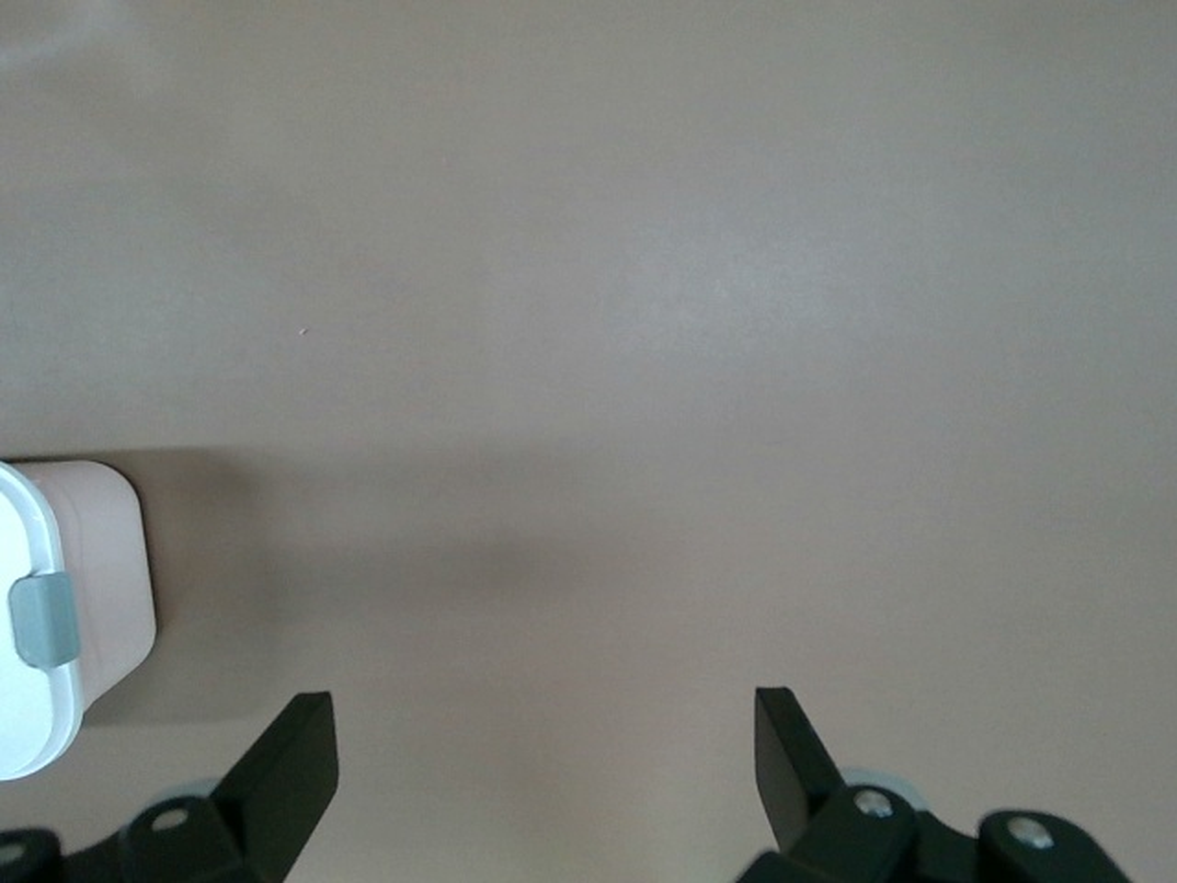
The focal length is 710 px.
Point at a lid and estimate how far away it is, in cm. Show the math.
Position in the image: (43, 703)
Edges: (42, 497), (42, 768)
Apparent size = 768 - 497 = 271 px
Physical size: about 19.4 cm
Distance from the camera = focal length * physical size / apparent size = 710 * 19.4 / 271 = 50.8 cm
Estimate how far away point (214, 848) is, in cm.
9.7
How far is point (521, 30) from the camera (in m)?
0.569
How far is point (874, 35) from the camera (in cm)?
56.1
